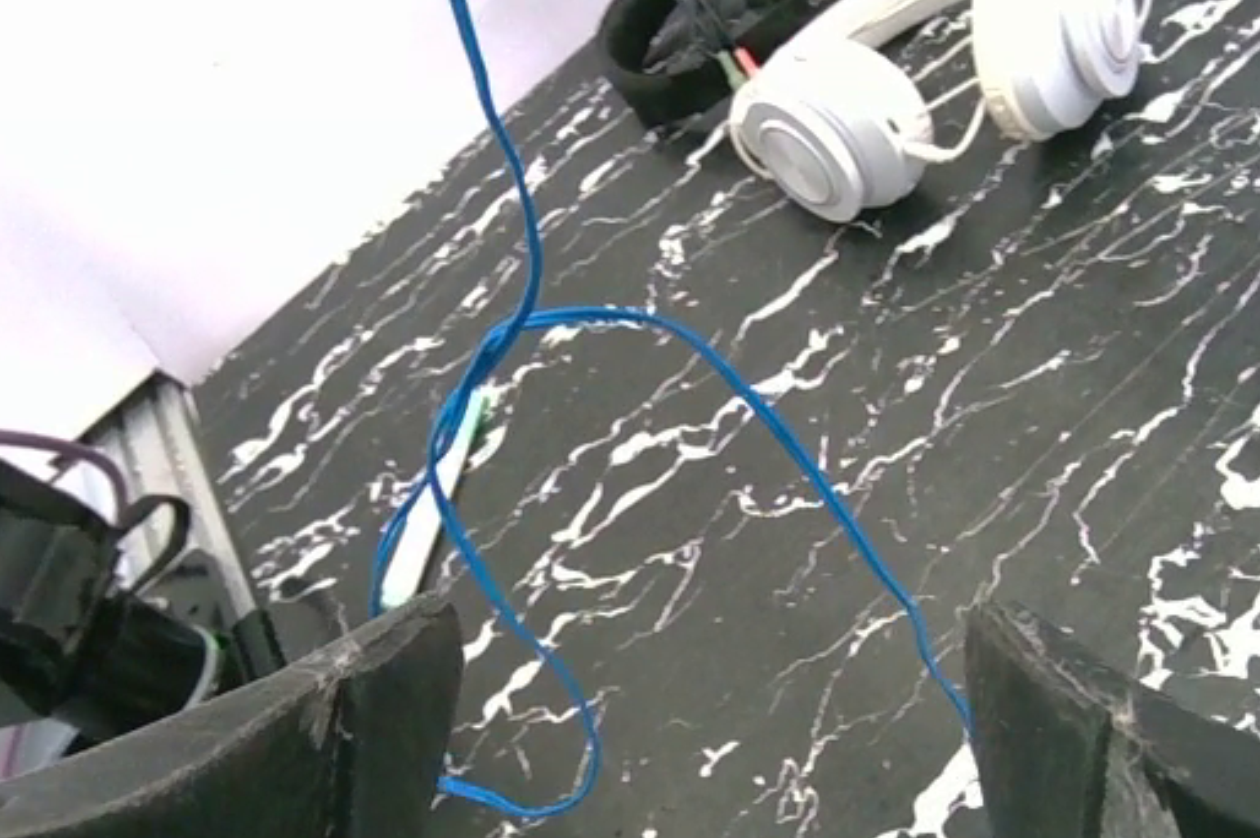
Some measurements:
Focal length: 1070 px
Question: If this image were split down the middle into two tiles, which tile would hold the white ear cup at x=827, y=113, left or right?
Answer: right

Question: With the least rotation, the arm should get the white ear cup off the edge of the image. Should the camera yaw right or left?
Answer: left

